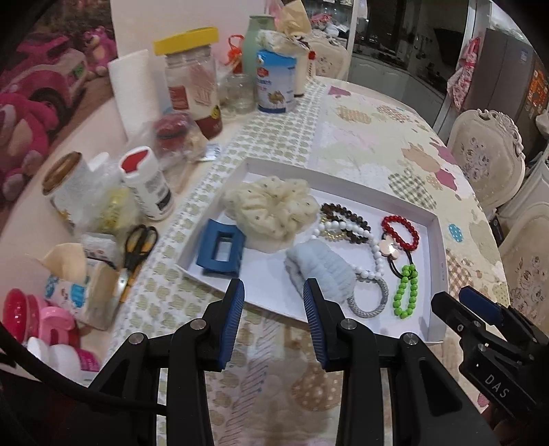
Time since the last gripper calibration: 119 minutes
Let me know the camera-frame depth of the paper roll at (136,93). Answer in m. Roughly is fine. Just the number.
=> 0.26
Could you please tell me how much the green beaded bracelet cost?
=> I can't tell its price from the photo.
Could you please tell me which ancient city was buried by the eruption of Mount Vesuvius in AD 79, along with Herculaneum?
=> Pompeii was buried by that eruption.
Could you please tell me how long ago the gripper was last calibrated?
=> 119 minutes ago.
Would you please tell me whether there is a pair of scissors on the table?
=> Yes, there is.
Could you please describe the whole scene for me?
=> A white tray holding scrunchies, beaded bracelets and a blue object sits on a table with a patterned cloth. Jars, containers and other household items are crowded along the left and far side of the table, with pale chairs to the right. Black gripper fingers reach in from the bottom of the view.
